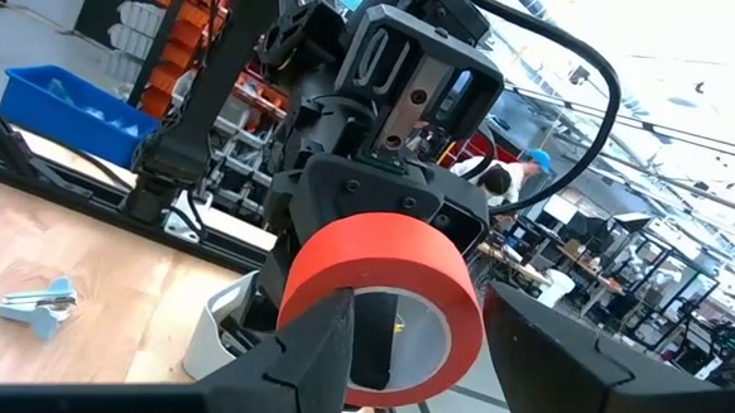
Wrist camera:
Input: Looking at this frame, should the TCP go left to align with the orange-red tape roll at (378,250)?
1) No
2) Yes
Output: 2
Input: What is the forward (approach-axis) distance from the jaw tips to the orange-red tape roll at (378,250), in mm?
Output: 5 mm
